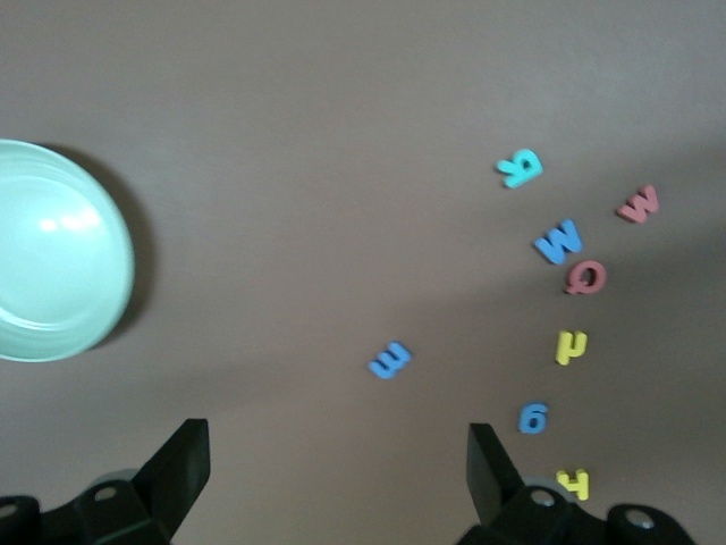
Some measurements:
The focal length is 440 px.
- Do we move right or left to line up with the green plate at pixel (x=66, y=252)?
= left
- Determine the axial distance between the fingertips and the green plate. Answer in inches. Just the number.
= 10
